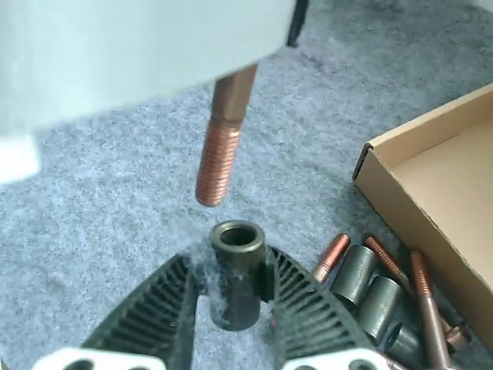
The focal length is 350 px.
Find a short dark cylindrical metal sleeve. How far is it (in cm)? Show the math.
Position in the image: (236, 240)
Opposite edges: (238, 220), (238, 330)
Apparent size = 330 - 220 = 110 px
Actual size ≈ 3.8 cm
Depth = focal length * actual size / apparent size = 350 * 3.8 / 110 = 12.1 cm
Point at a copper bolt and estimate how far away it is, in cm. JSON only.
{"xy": [223, 150], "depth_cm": 9.5}
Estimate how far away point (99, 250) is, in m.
0.220
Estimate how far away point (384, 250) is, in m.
0.213
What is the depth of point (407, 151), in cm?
24.5
